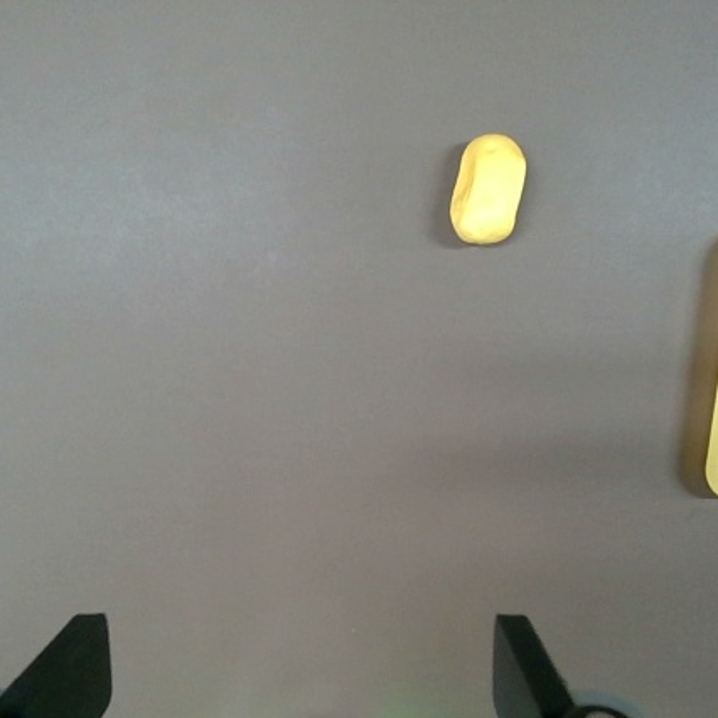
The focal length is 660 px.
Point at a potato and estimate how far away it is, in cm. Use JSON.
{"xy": [491, 181], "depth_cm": 54.4}
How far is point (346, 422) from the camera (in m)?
0.64
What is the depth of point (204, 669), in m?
0.70
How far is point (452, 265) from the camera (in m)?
0.61
